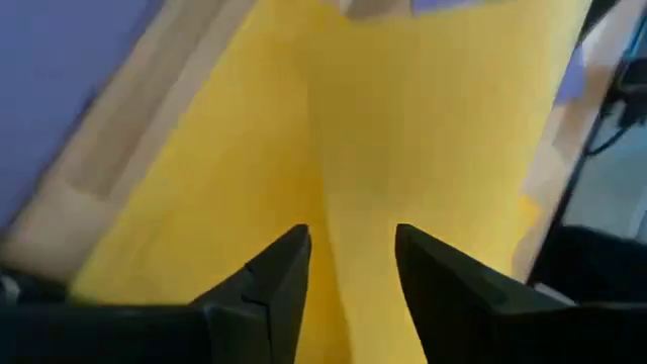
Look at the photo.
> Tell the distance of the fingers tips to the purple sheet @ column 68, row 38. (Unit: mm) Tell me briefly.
approx 180 millimeters
